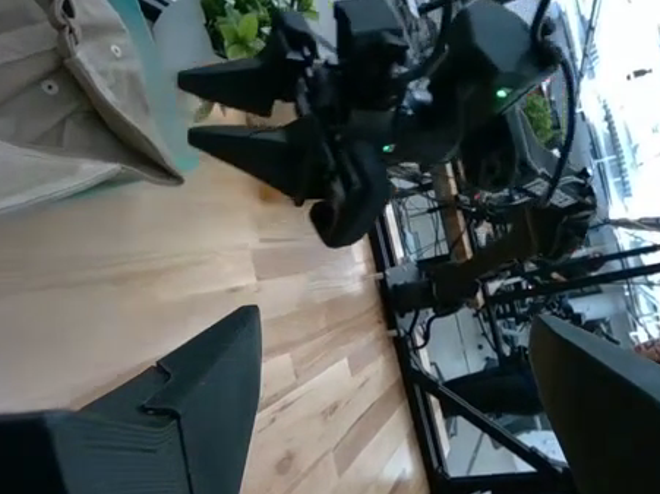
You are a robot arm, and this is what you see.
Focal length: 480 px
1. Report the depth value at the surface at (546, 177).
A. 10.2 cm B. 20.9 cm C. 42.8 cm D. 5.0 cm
C
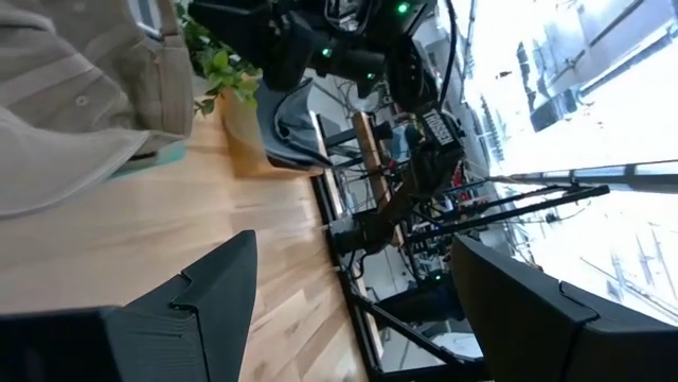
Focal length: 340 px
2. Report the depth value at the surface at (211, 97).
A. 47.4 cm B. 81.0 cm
A
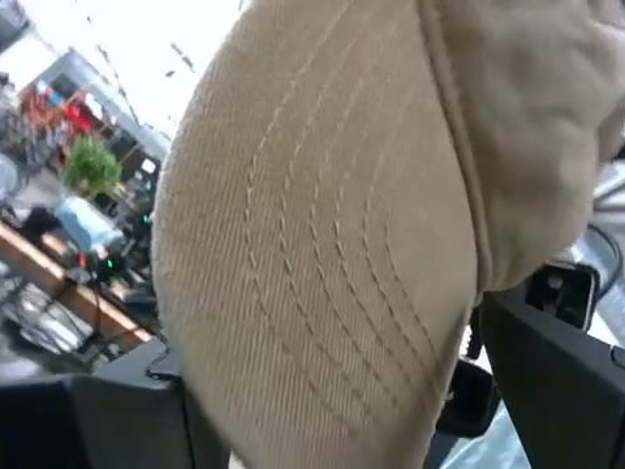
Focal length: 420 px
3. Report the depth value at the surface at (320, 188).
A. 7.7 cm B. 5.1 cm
A
